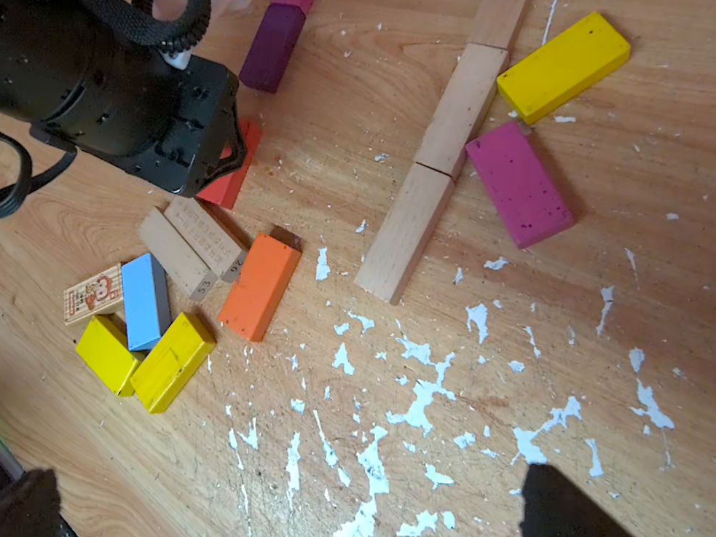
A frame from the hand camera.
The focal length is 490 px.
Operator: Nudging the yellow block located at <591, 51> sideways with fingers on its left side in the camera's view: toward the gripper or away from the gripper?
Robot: away from the gripper
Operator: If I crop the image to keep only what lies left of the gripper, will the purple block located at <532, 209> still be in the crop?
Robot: no
